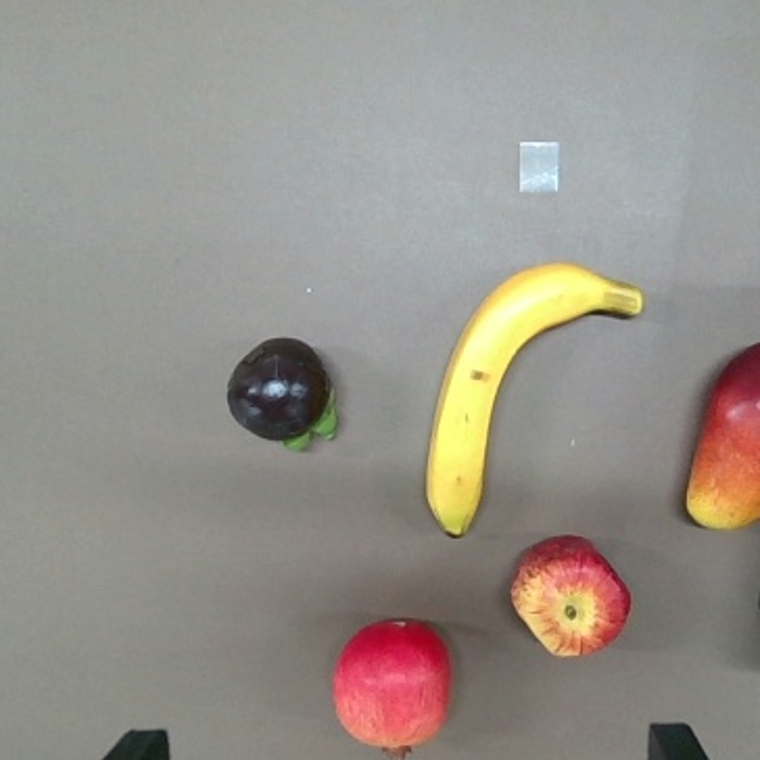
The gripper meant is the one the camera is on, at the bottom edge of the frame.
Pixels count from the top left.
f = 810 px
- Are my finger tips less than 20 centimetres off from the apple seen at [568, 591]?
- No.
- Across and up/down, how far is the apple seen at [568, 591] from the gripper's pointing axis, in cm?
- Right 7.1 centimetres; down 5.6 centimetres.
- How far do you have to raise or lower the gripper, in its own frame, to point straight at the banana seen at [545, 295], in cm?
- Up 11.9 centimetres.
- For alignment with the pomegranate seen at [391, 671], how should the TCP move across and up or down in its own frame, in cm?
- Left 3.5 centimetres; down 10.4 centimetres.
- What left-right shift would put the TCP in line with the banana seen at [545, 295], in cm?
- Right 5.7 centimetres.
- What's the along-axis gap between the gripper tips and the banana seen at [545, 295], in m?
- 0.322 metres.
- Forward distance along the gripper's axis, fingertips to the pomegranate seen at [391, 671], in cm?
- 31.2 centimetres.
